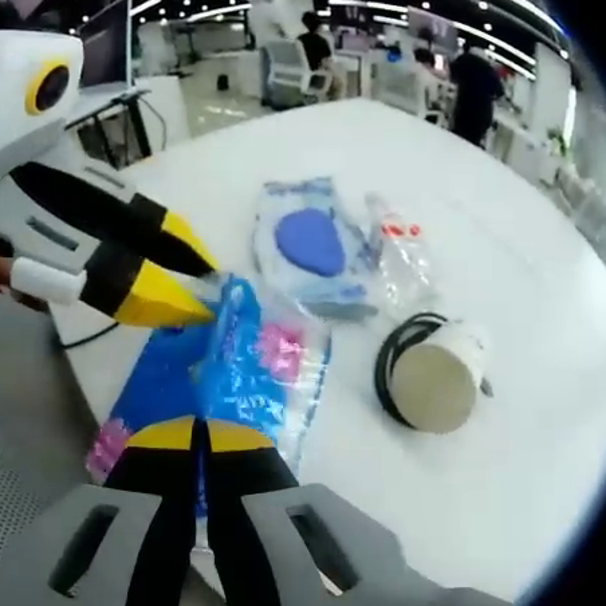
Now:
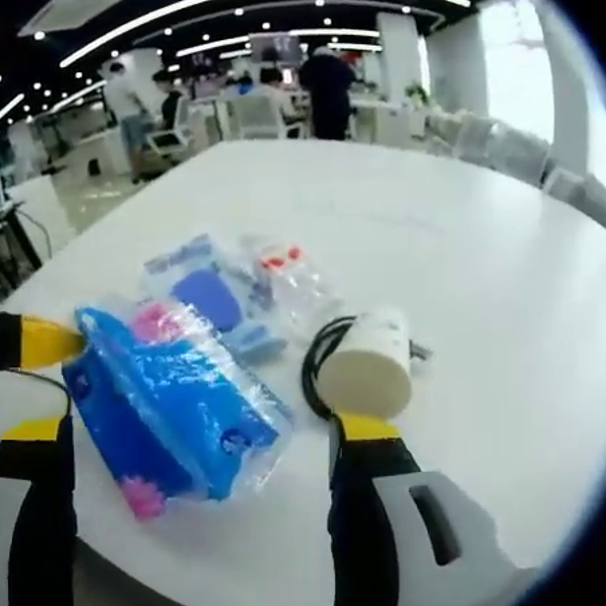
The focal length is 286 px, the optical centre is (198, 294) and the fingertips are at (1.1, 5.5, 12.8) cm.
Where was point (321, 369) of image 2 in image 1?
[405, 352]
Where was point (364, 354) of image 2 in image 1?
[450, 355]
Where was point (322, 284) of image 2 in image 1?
[428, 272]
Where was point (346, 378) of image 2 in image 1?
[422, 372]
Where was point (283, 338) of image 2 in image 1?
[376, 306]
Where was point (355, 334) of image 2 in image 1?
[448, 333]
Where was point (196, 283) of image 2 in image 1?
[309, 219]
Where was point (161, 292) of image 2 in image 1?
[274, 215]
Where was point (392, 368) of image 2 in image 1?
[467, 381]
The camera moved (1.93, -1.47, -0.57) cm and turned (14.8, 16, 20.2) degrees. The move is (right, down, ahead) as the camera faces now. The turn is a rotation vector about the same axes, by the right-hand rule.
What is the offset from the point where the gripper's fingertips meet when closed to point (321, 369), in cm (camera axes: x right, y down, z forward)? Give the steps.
In image 1: (405, 352)
Lens distortion: too large to triangulate
Depth by eye ≈ 18.3 cm
Right of the camera ≈ 8.6 cm
Down from the camera ≈ 5.3 cm
From the fingertips = (right, down, depth) - fingertips = (8.6, 5.3, 18.3) - (1.1, 5.5, 12.8) = (7.5, -0.2, 5.5) cm
Is that point where the fingertips would close? no
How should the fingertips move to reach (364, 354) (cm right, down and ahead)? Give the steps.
In image 1: (450, 355)
Lens distortion: too large to triangulate
Depth by eye ≈ 15.6 cm
Right of the camera ≈ 10.5 cm
Down from the camera ≈ 3.8 cm
From the fingertips = (right, down, depth) - fingertips = (10.5, 3.8, 15.6) - (1.1, 5.5, 12.8) = (9.4, -1.7, 2.8) cm
Is that point where the fingertips would close? no
